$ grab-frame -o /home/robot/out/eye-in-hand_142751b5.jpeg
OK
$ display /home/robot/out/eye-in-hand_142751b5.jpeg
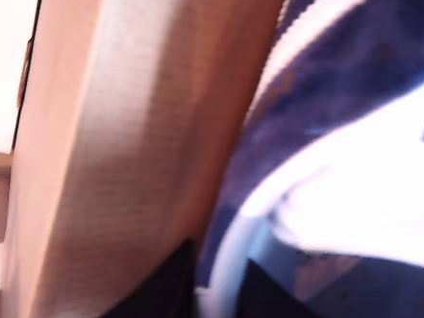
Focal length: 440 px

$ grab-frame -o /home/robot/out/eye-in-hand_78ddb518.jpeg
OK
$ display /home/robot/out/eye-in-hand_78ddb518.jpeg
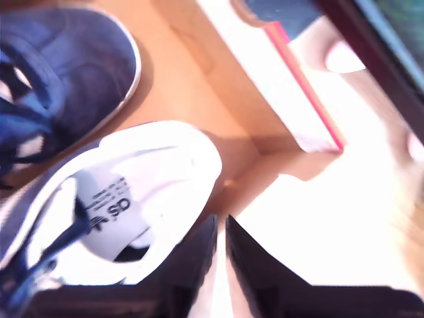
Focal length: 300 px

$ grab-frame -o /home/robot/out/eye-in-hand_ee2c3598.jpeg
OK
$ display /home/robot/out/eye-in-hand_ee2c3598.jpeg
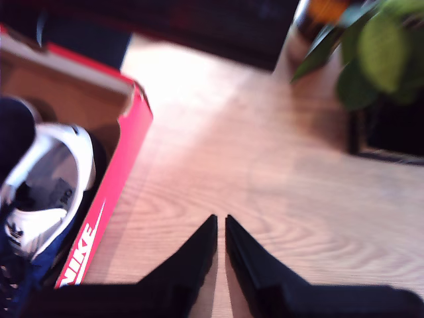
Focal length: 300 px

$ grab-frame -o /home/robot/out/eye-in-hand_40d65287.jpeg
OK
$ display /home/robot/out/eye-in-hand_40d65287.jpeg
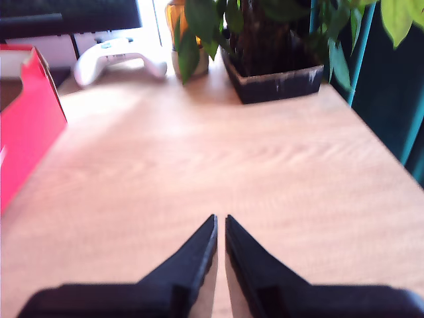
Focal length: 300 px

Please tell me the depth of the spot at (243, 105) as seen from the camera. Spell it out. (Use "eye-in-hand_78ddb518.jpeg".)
Nine inches.
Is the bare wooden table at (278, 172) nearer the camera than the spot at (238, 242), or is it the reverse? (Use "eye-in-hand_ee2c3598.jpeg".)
The spot at (238, 242).
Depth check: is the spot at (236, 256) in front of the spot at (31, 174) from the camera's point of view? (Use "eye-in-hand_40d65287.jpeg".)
Yep.
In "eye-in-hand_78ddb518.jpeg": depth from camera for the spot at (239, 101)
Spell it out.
Nine inches.
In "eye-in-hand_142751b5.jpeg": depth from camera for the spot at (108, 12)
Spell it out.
Four inches.
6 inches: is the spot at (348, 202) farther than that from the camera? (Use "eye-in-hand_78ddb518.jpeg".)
Yep.
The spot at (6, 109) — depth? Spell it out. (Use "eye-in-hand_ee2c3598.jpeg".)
Thirteen inches.
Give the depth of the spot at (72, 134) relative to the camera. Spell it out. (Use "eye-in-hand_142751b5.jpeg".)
Four inches.
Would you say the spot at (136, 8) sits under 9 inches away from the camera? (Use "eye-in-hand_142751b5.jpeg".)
Yep.
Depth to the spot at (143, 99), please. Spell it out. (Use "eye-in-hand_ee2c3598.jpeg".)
Twelve inches.
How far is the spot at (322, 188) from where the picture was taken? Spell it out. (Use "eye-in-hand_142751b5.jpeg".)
Three inches.
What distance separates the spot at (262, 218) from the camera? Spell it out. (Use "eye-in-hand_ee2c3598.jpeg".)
Fourteen inches.
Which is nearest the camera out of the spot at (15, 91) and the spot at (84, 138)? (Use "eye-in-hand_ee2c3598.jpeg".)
The spot at (84, 138).
